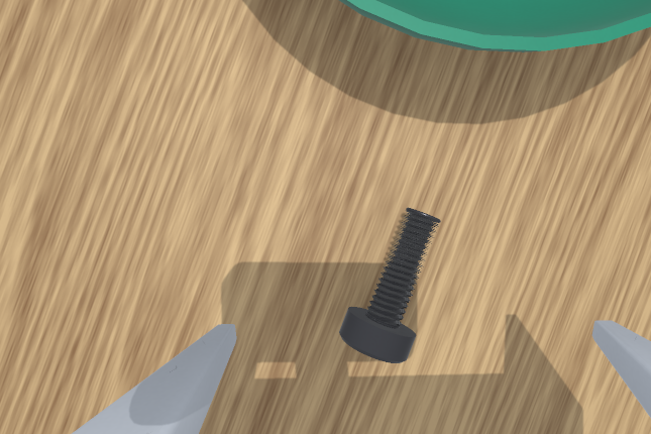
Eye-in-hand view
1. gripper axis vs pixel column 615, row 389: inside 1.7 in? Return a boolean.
false
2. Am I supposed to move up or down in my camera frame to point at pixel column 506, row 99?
up
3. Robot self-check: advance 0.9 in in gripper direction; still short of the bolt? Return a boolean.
true
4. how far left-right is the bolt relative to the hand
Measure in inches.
left: 0.1
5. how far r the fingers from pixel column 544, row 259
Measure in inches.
3.1
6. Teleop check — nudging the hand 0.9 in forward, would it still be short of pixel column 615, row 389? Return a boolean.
true
